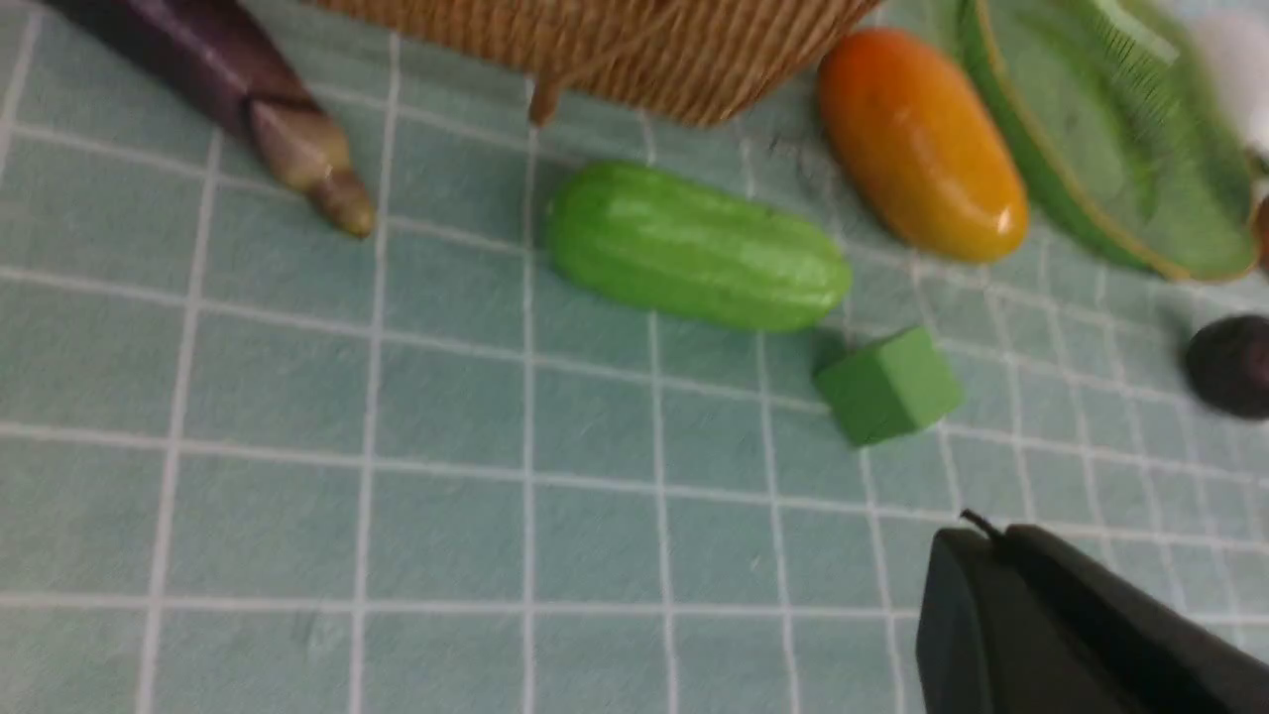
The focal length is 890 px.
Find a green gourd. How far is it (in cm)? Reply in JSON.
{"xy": [685, 251], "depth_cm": 29.7}
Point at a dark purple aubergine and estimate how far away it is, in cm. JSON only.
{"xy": [191, 41], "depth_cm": 23.8}
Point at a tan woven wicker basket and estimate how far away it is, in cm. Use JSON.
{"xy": [575, 43], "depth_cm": 31.5}
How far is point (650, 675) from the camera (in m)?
0.289
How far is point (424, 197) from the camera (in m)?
0.308
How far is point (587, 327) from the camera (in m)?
0.327
